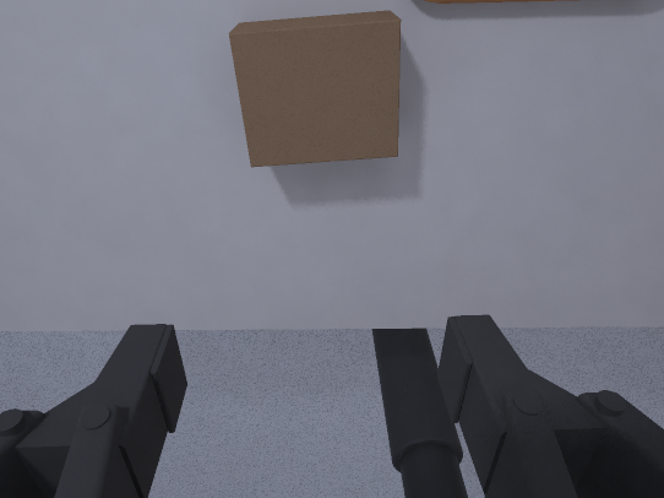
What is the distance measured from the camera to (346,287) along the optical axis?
17.71 inches

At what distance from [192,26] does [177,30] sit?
0.01 m

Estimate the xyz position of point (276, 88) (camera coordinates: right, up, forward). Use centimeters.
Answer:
(-3.6, 10.4, 29.3)

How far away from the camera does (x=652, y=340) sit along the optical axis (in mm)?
1398

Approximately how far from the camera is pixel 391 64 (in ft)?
0.94

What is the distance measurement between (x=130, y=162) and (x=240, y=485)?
68.15 inches

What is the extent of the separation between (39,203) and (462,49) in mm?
368

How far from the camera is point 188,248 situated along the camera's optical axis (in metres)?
0.42

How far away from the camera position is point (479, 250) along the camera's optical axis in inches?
16.94

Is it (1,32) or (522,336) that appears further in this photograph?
(522,336)

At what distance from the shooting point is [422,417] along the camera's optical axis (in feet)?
1.92

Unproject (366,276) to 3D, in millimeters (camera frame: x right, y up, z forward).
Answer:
(34, -27, 443)

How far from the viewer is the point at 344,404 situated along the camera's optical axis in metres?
1.52

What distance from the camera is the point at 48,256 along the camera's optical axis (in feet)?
1.37

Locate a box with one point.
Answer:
[319,87]

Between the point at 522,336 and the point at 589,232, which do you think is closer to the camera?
the point at 589,232

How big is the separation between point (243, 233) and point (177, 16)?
7.14 inches
